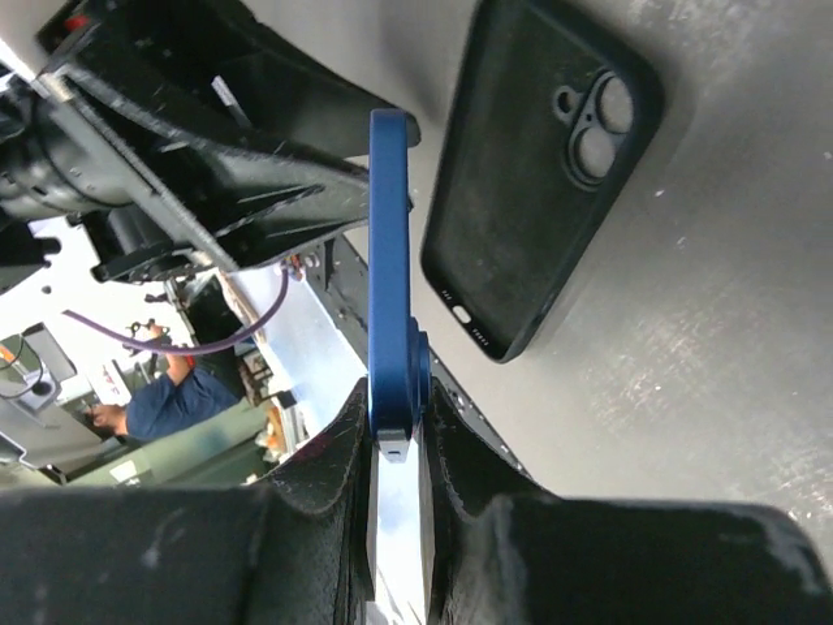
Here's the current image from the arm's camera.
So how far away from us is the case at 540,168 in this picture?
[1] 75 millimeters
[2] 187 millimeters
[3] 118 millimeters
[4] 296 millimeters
2
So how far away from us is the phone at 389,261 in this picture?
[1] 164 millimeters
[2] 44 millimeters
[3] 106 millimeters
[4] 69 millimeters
3
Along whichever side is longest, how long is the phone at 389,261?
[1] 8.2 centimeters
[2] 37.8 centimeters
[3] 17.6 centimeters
1
